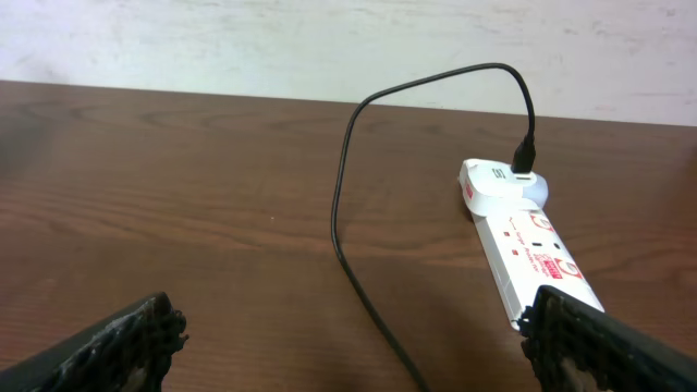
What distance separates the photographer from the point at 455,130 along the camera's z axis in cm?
51.0

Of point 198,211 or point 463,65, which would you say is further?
point 463,65

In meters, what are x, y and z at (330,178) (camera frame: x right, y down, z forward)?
(-0.017, -0.018, 0.403)

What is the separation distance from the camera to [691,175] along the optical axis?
0.43 meters

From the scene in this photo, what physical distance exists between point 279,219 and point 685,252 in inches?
15.10

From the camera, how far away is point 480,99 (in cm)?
57.4

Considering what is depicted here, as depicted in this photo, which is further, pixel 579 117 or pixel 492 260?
pixel 579 117

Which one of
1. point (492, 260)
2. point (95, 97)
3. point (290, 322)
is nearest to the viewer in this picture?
point (290, 322)

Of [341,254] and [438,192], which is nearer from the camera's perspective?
[341,254]

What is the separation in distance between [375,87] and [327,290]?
0.39 metres

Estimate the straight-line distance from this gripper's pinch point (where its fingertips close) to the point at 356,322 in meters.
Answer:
0.17

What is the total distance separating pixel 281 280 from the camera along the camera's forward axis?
0.28 metres

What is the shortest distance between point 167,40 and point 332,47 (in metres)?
0.26

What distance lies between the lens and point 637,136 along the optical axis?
0.52 metres

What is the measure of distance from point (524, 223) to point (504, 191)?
3.2cm

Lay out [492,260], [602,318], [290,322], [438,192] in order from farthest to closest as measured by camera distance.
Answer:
[438,192] > [492,260] > [290,322] > [602,318]

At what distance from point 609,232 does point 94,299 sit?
18.01 inches

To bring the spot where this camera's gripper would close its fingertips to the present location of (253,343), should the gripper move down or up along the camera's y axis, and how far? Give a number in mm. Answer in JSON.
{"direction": "down", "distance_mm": 66}

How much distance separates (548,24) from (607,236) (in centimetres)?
32.8

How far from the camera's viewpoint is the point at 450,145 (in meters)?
0.47

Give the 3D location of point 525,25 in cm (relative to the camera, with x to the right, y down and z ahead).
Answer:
(25.9, -24.2, 50.4)

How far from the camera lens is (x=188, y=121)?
506mm

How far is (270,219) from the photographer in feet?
1.12

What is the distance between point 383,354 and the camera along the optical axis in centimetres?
23.4

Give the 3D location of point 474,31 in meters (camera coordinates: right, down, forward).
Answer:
(0.189, -0.238, 0.514)

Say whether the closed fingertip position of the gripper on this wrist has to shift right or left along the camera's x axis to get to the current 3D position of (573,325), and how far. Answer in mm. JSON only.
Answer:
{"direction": "right", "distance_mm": 50}

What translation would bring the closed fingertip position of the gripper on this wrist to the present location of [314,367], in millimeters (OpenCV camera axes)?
(-20, 76, 131)
